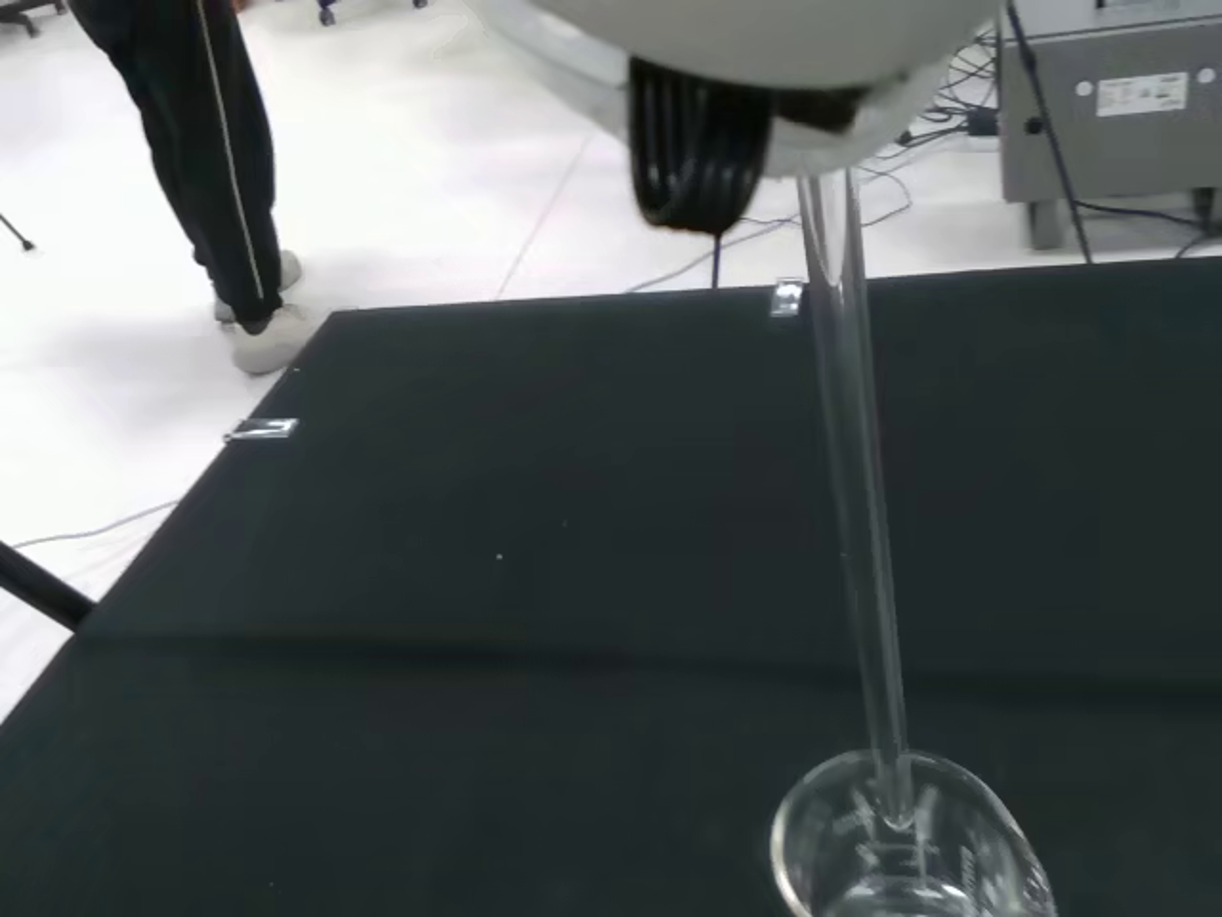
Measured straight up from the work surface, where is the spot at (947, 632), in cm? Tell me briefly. It's 0.0 cm up.
